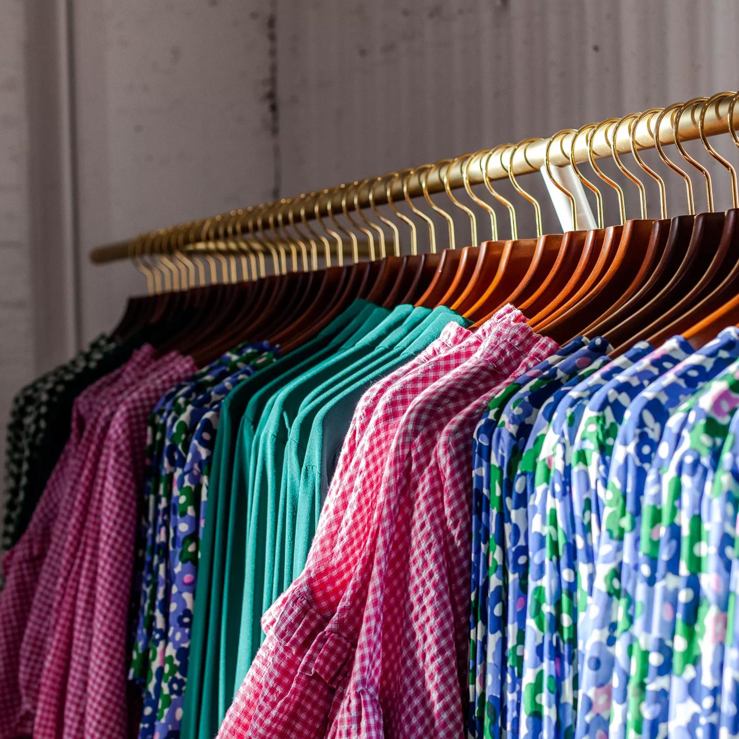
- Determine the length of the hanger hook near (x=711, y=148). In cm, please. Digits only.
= 8.1
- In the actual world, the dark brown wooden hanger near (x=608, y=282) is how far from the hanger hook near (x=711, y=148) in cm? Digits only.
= 13.0
